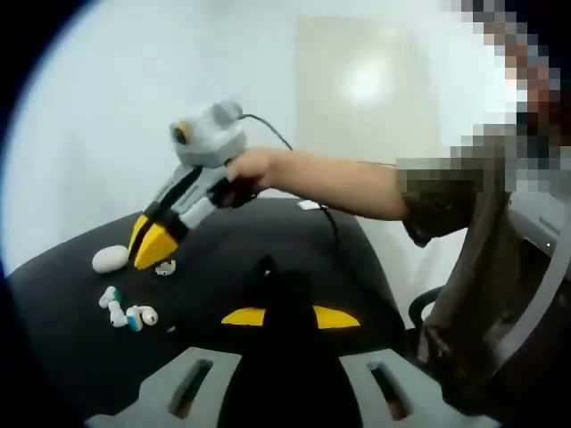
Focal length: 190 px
Q1. Can you tell how much farther the camera is from the black table seen at (294, 241) than from the spot at (212, 207) in centimetres?
A1. 12.2

Q2. Please compute the straight-line distance between the spot at (349, 360) and the black table seen at (294, 241). [centimetres]
A2. 24.1

Q3. Measure the spot at (169, 157) to the spot at (276, 66), straight line. [centimetres]
A3. 59.4

